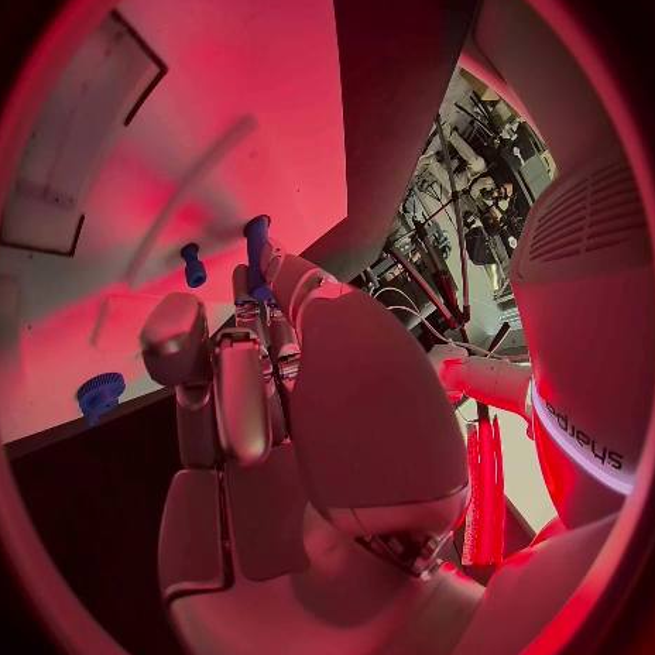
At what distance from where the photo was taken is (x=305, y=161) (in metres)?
0.110

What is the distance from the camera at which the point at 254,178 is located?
9.4 centimetres

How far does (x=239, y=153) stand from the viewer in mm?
74

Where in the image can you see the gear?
(102, 395)

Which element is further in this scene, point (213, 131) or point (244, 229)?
point (244, 229)

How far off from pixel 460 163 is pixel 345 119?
2506 mm

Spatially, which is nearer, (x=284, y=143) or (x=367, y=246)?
(x=284, y=143)

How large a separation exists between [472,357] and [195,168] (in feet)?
1.887

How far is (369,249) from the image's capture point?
0.440 metres

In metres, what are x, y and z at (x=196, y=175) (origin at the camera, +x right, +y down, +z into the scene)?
(-0.063, -0.059, 0.067)

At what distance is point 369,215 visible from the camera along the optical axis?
268 millimetres

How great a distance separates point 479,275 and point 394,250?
296.4cm

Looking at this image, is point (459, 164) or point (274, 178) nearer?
point (274, 178)

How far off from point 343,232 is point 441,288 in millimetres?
581

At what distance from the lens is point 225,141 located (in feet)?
0.212

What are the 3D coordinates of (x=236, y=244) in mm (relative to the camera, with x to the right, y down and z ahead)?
(-69, -51, 129)

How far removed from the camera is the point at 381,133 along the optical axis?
0.127m

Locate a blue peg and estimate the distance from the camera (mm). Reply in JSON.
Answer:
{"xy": [256, 244], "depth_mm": 117}

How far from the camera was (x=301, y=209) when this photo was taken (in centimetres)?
15.4
